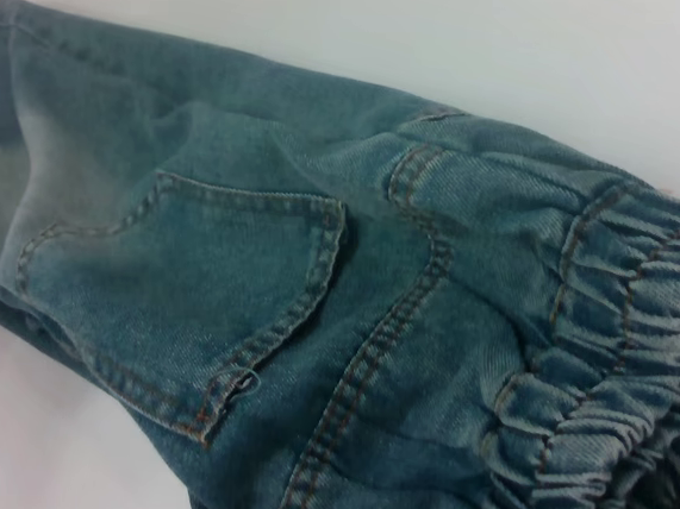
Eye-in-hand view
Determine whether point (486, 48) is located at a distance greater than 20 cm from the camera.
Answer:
yes
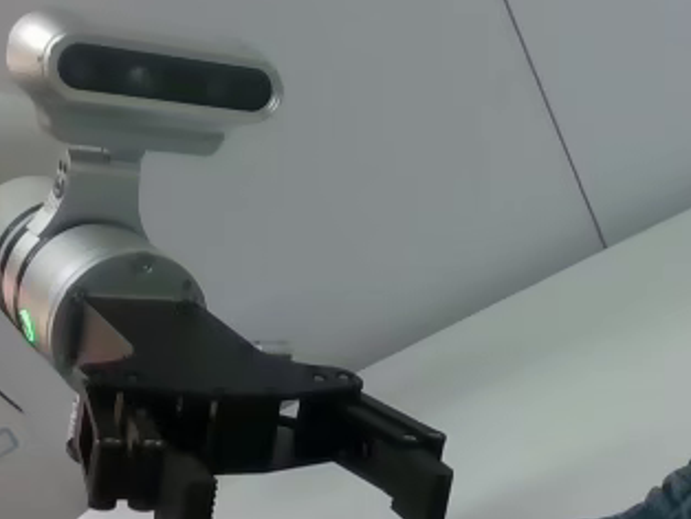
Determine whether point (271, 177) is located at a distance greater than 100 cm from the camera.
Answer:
no
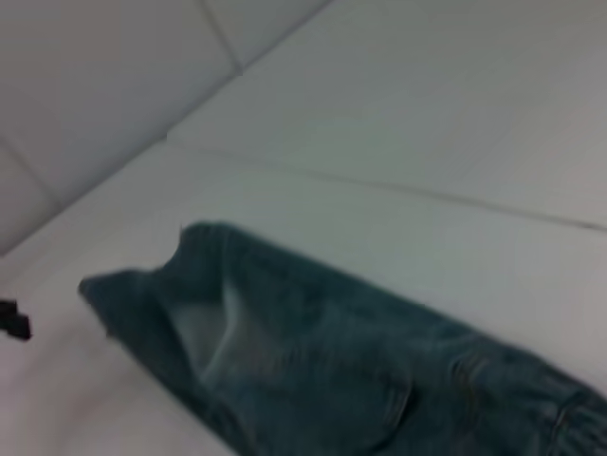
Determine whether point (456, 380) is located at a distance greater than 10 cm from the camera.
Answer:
yes
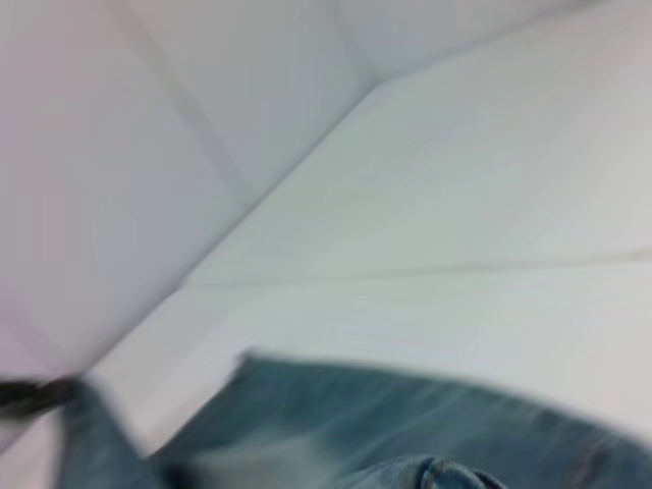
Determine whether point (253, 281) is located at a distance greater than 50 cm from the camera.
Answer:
yes
